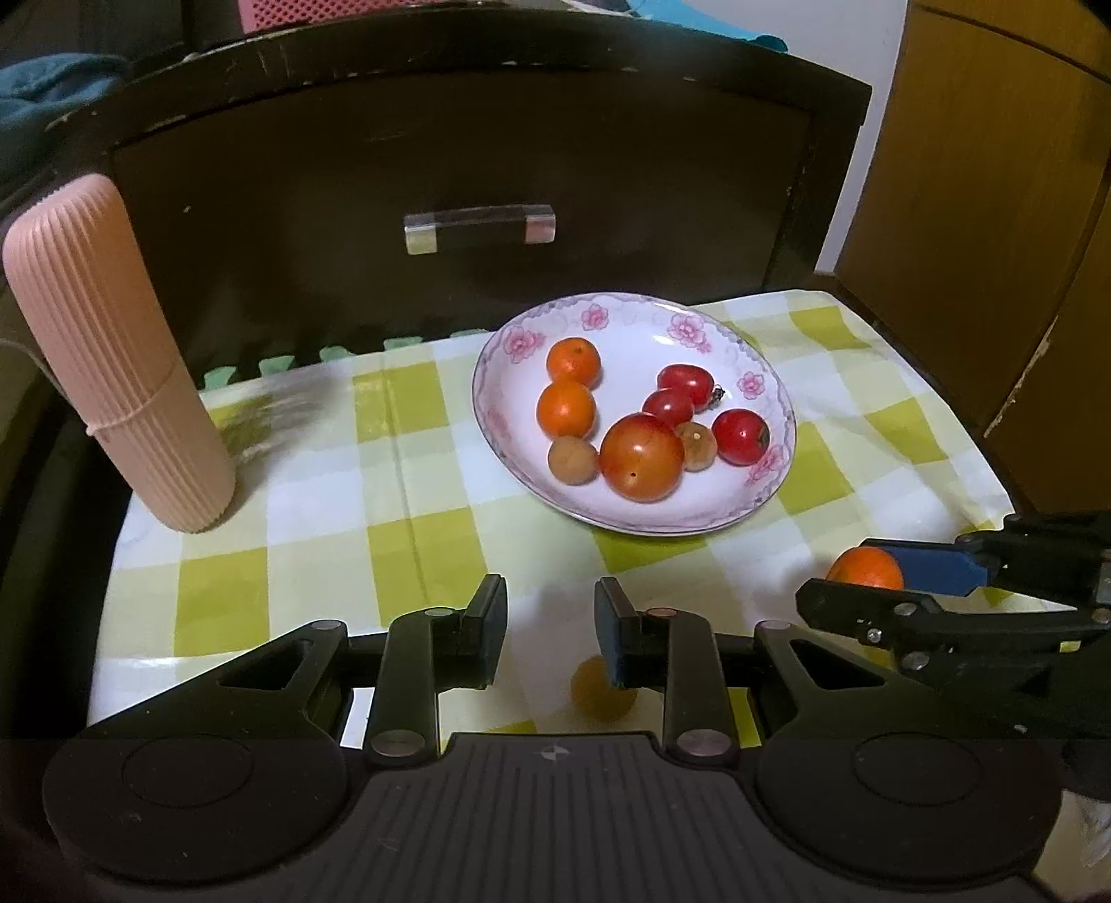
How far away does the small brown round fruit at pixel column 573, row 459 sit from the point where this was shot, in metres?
0.261 metres.
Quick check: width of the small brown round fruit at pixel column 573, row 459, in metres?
0.025 metres.
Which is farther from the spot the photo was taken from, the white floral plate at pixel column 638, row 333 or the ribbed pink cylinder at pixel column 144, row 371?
The white floral plate.
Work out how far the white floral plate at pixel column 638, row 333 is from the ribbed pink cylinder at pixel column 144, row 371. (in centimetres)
29.6 centimetres.
